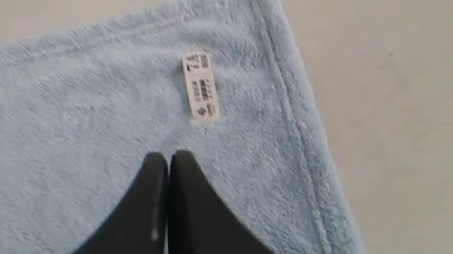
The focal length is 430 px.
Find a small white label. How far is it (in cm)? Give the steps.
Position in the image: (197, 65)
Edge pixels: (187, 89), (214, 84)
Apparent size = sqrt((214 - 187)**2 + (89 - 84)**2) = 27 px
Real size ~ 2.0 cm
Distance from the camera = focal length * real size / apparent size = 430 * 2.0 / 27 = 31.9 cm
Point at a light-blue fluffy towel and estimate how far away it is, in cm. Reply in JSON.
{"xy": [22, 138], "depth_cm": 32.2}
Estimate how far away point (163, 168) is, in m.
0.104
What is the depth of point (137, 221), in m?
0.081
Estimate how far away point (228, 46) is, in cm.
32.3
